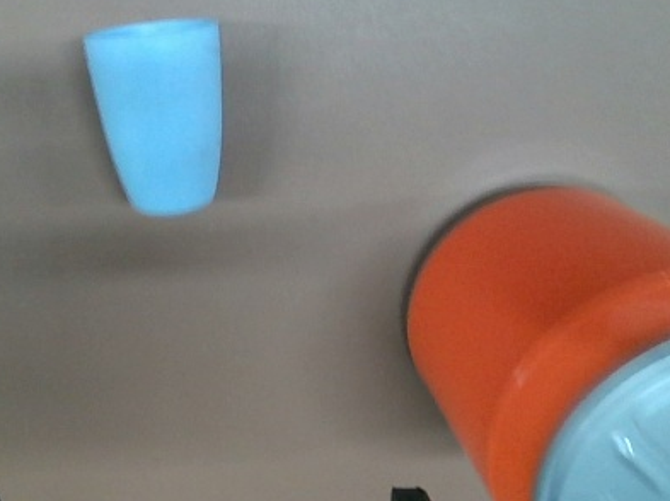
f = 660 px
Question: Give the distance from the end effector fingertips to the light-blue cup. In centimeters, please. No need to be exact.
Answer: Looks like 25 centimeters.

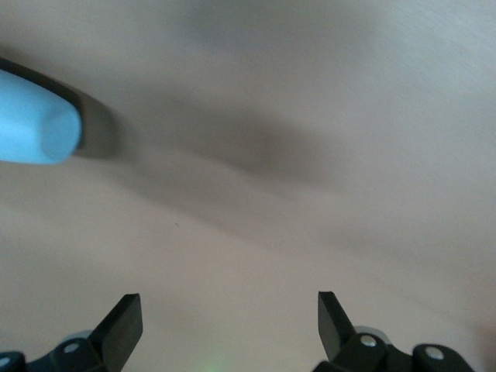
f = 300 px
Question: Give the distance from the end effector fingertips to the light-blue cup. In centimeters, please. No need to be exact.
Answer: Looks like 19 centimeters.

